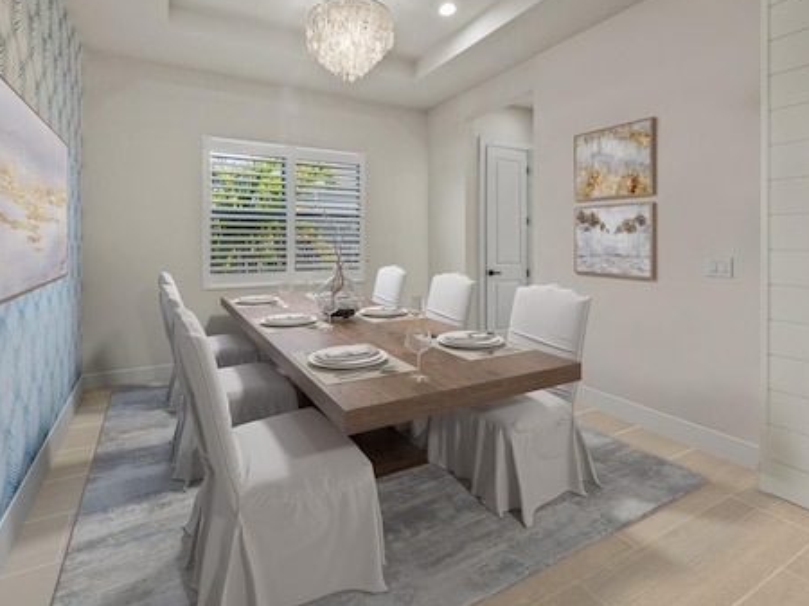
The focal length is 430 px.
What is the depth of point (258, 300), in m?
3.20
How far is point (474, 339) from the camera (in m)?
1.94
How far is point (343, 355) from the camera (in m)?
1.69
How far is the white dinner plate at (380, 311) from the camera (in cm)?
271.7
